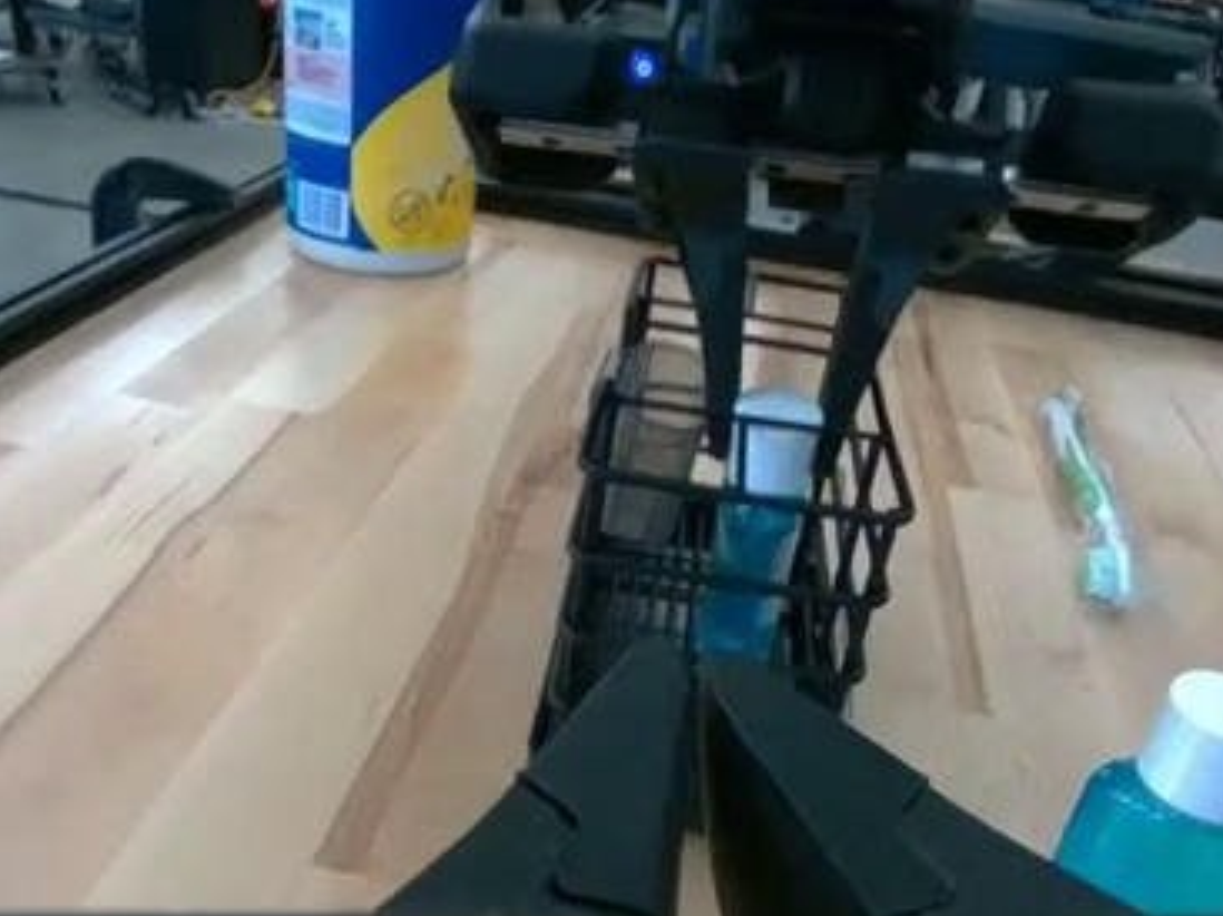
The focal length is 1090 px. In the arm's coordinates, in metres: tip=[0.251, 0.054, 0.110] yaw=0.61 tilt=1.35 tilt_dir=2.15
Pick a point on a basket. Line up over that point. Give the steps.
Basket: pixel (733, 526)
Where the gripper would land: below the image
Offset right in the image ≈ 0.036 m
Offset up in the image ≈ 0.152 m
Image right, in the arm's axes = (cos(yaw), sin(yaw)) = (cos(0.61), sin(0.61)) = (0.820, 0.573)
Image up, in the arm's axes = (-sin(yaw), cos(yaw)) = (-0.573, 0.820)
Move = offset right × image right + offset up × image up = 0.036 × (0.820, 0.573) + 0.152 × (-0.573, 0.820) = (-0.058, 0.145) m
New position = tip + move = (0.251, 0.054) + (-0.058, 0.145) = (0.193, 0.199) m
Length of the move = √((-0.058)² + 0.145²) = 0.156 m
Already lined up (within 0.02 m)? 0.156 ≥ 0.02, so no
